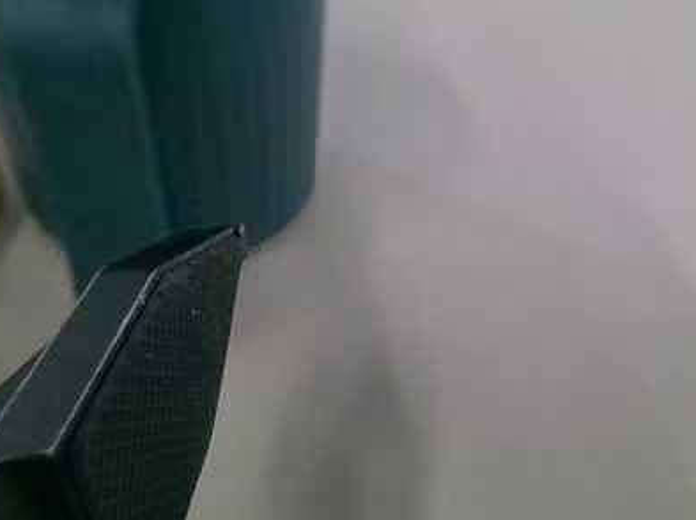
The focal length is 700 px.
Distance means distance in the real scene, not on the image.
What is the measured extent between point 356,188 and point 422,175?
0.062 feet

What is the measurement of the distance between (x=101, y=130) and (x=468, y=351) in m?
0.087

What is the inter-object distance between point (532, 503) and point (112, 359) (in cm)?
9.1

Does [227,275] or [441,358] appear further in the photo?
[441,358]

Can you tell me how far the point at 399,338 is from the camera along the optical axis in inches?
6.02

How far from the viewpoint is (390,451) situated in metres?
0.135

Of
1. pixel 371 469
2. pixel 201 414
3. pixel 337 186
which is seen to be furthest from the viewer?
pixel 337 186

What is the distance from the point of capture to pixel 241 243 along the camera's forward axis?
10.1 cm

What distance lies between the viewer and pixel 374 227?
0.571 feet

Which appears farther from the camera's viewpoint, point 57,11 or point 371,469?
point 371,469

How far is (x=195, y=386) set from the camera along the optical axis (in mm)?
83

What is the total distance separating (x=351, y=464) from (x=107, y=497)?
0.240ft

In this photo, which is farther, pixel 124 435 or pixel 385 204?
pixel 385 204

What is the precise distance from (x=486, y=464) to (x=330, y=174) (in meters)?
0.087

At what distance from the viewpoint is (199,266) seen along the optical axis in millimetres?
86

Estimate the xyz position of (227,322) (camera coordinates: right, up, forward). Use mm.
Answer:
(-16, -8, 96)

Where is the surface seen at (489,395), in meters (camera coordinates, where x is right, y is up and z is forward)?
(0.029, -0.028, 0.144)

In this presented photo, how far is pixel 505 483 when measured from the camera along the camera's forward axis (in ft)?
0.429

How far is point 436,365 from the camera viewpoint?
0.488 feet

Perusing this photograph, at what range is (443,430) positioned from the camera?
5.45 inches

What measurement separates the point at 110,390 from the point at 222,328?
3.0 cm

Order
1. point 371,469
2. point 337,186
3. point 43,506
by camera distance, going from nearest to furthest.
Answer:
point 43,506, point 371,469, point 337,186

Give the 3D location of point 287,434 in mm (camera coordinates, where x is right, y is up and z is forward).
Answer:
(-11, -33, 136)
